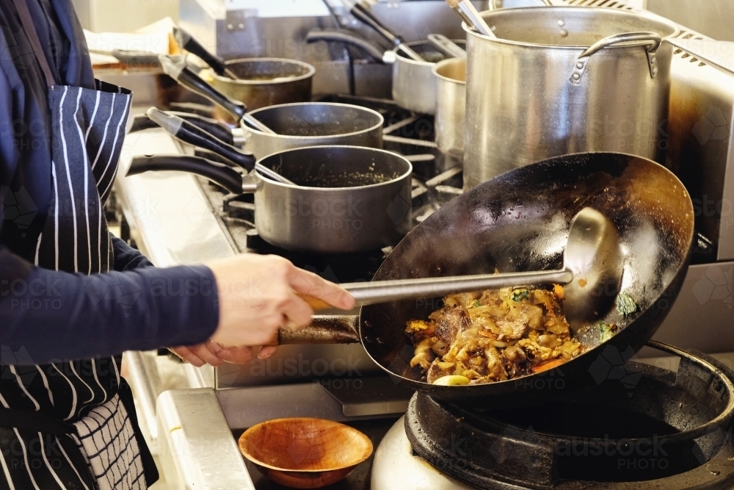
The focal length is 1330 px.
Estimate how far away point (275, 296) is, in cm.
134.7
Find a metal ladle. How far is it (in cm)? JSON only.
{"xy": [575, 275], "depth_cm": 154.6}
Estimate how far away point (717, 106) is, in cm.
167.7
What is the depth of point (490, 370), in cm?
147.6
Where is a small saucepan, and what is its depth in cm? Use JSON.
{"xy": [317, 197], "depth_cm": 176.3}
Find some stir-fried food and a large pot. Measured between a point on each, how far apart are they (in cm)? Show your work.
Stir-fried food: pixel (493, 336), depth: about 152.6 cm
Large pot: pixel (565, 86), depth: about 166.2 cm
Gap in the image plane: about 31.9 cm
Depth gap = 166.2 - 152.6 = 13.6 cm
Straight-line distance = sqrt(gap in the image plane^2 + depth gap^2) = sqrt(31.9^2 + 13.6^2) = 34.7 cm
